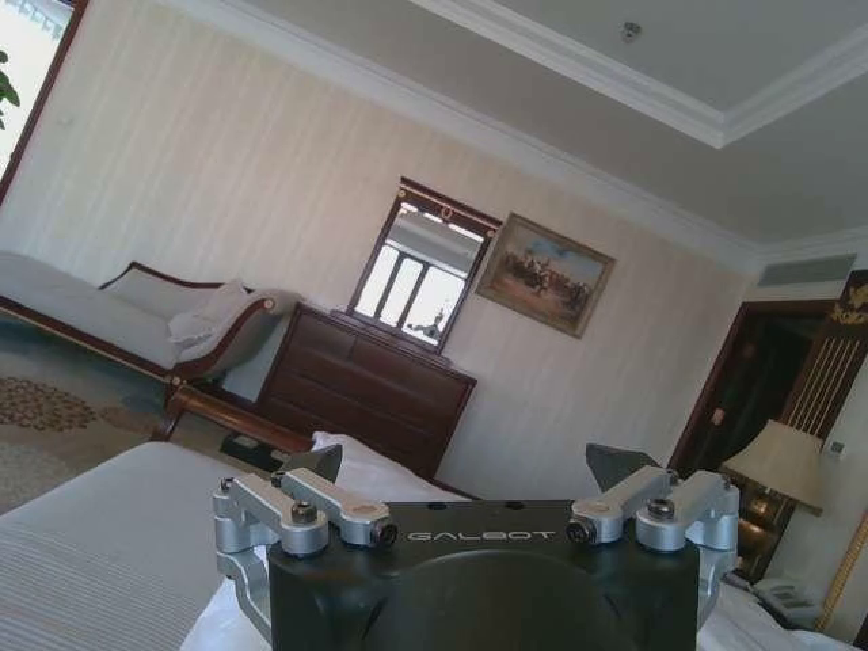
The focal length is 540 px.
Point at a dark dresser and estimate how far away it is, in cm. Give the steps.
Location: (339, 379)
Opposite edges: (277, 354), (452, 431)
Apparent size = √((452 - 277)² + (431 - 354)²) = 191 px
True size ≈ 113.2 cm
Depth = focal length × true size / apparent size = 540 × 113.2 / 191 = 320.0 cm
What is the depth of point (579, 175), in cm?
366.4
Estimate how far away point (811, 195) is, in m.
2.79
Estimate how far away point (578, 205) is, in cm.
368.0
